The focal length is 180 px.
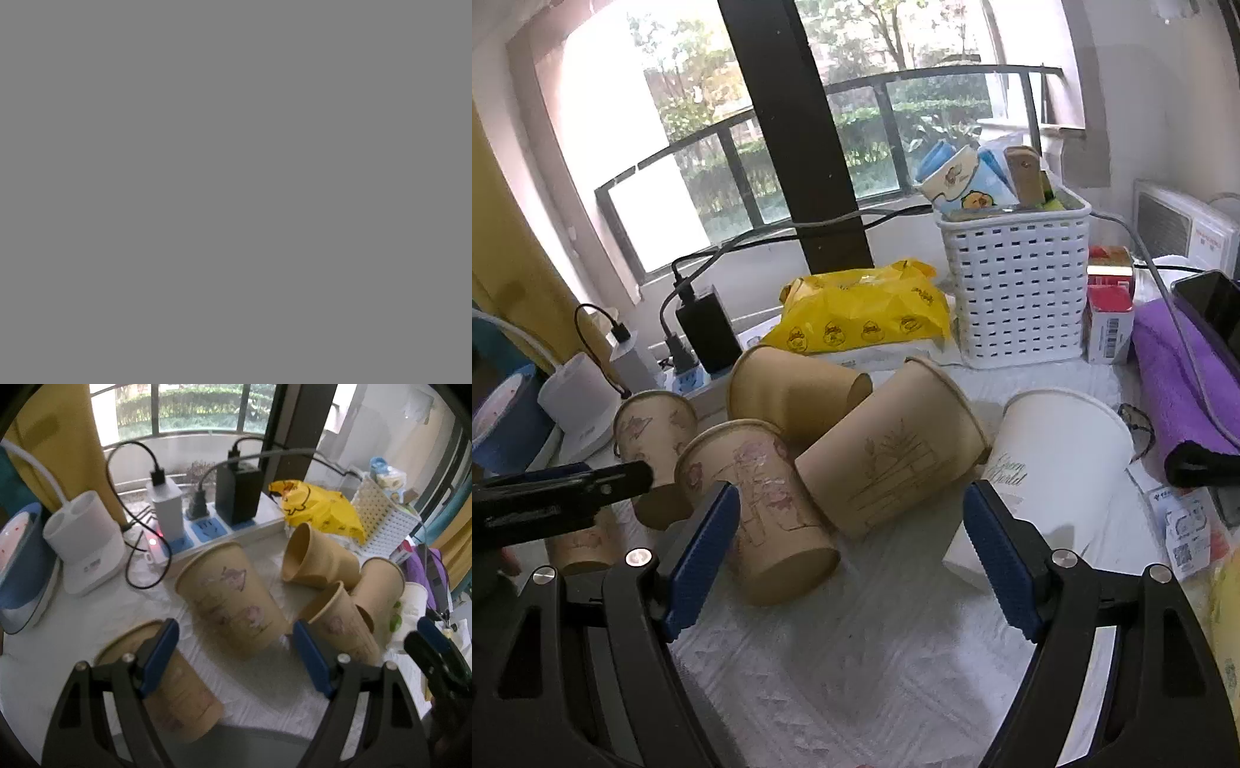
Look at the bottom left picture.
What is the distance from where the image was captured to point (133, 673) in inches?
2.61

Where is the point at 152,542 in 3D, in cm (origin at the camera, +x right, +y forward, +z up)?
(-9.1, 18.3, 3.6)

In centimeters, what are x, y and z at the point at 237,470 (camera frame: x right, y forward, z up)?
(0.3, 16.2, 10.6)

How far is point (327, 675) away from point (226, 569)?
0.096 meters

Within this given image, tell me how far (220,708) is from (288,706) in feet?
0.246

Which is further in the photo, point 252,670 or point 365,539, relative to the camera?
point 365,539

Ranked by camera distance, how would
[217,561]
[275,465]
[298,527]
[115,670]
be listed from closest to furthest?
[115,670] < [217,561] < [298,527] < [275,465]

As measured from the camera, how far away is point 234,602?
0.126 meters

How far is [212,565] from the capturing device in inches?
5.17

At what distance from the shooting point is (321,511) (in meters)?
0.195

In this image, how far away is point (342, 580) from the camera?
0.165 m

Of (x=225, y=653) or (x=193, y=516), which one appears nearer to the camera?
(x=225, y=653)

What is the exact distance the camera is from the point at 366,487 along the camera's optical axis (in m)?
0.206

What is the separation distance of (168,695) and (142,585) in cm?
13.1

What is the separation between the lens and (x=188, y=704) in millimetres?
90

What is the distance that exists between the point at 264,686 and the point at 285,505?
20.7 centimetres

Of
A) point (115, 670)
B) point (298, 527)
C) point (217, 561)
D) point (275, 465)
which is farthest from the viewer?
point (275, 465)

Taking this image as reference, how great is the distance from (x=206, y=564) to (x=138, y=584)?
0.338 feet

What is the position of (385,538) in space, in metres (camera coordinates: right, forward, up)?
(0.238, 0.207, 0.058)

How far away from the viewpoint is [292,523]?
0.672 ft

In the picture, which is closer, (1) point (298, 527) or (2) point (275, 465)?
(1) point (298, 527)

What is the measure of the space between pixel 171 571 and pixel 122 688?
14.3cm

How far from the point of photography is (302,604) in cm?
19.7
